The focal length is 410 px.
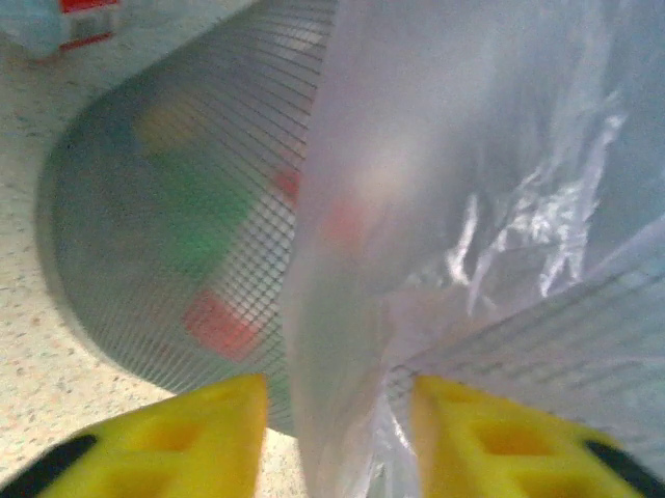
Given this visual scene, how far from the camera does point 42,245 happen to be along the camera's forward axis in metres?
0.209

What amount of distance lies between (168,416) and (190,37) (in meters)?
0.304

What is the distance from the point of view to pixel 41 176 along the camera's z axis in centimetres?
21.1

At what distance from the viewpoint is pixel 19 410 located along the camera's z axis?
199mm

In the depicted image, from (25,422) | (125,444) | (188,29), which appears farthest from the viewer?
(188,29)

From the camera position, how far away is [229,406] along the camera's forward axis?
7.4 centimetres

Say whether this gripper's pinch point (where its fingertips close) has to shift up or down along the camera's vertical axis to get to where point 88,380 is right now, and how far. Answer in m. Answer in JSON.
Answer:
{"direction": "down", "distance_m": 0.040}

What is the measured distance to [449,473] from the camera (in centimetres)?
6.6

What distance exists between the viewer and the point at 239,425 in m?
0.071

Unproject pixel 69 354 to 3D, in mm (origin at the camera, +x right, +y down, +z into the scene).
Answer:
(-144, 58, 218)

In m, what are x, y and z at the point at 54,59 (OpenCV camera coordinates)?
(-0.152, -0.104, 0.219)

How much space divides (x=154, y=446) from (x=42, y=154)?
20.7 centimetres

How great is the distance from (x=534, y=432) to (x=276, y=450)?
33.9 centimetres

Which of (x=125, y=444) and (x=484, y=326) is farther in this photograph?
(x=484, y=326)

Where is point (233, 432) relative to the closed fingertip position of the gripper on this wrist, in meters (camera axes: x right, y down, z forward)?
(-0.018, -0.004, -0.027)

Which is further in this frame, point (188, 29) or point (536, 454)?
point (188, 29)

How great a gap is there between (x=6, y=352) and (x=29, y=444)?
4.9 cm

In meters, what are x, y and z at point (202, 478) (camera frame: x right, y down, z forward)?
(-0.018, 0.031, 0.054)

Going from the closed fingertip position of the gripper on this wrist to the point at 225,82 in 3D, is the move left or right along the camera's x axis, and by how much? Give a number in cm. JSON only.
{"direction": "left", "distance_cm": 3.9}

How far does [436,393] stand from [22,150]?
0.233 m

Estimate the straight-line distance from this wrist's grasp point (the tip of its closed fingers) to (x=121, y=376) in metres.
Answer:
0.201

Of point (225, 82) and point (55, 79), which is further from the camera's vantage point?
point (55, 79)

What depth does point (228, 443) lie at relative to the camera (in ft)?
0.210

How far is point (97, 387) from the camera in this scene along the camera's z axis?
229 mm

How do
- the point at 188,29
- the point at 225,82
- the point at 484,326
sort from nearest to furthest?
the point at 484,326 → the point at 225,82 → the point at 188,29

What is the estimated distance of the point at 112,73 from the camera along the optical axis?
0.247 metres

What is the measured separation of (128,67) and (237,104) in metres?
0.171
